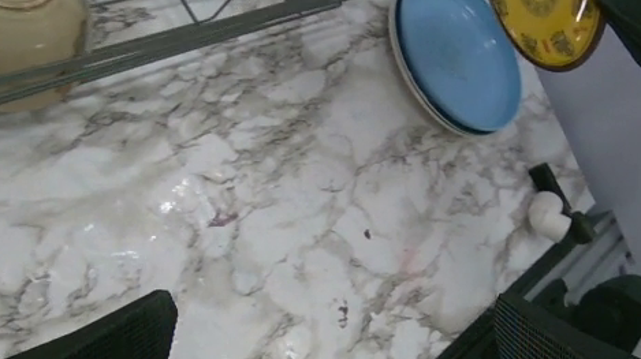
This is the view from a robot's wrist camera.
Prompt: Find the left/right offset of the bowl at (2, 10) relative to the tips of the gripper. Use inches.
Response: left by 6.8 in

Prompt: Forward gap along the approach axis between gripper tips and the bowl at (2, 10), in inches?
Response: 7.0 in

